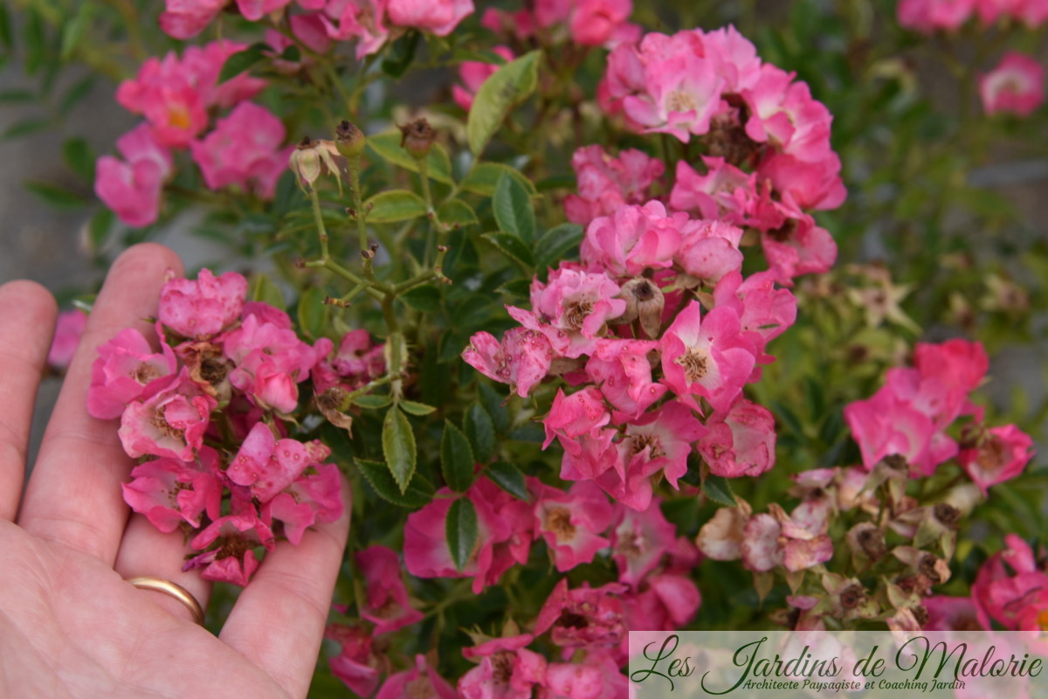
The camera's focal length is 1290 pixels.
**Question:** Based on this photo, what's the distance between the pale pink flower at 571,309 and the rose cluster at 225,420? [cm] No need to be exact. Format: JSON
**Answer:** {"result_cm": 9}

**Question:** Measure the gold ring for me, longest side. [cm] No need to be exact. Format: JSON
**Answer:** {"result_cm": 2}

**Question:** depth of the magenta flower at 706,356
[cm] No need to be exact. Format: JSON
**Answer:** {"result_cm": 28}

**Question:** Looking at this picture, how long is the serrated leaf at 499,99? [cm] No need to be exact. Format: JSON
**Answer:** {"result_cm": 3}

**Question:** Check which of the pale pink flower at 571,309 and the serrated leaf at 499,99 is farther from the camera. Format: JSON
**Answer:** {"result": "serrated leaf"}

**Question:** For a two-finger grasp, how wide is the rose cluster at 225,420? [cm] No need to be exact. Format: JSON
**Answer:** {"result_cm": 6}

